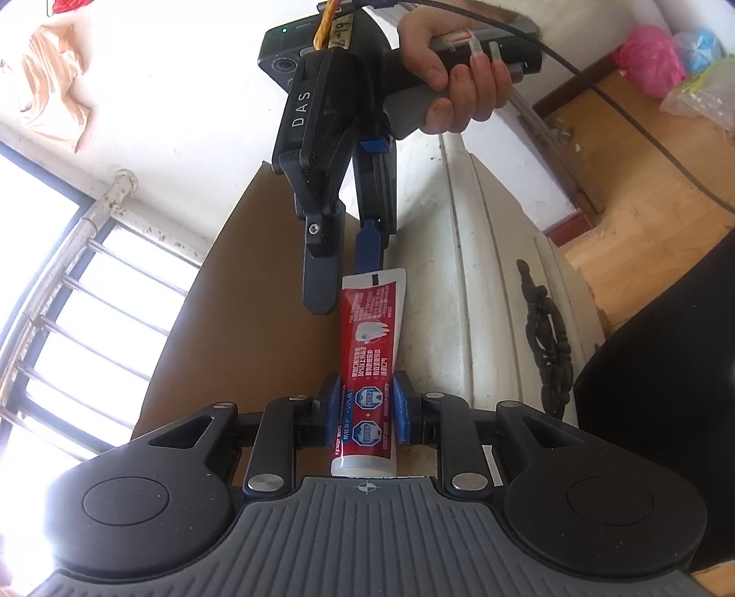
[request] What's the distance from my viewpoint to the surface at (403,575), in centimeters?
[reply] Estimated at 3.9 centimeters.
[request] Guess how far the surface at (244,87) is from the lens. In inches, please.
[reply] Depth: 21.1 inches.
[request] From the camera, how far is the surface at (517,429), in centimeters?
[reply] Maybe 7.7 centimeters.
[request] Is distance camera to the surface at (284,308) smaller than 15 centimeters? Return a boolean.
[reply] False
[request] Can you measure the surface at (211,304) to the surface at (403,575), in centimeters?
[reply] Estimated: 18.8 centimeters.
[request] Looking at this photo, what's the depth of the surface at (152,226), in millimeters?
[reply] That's 825 millimeters.
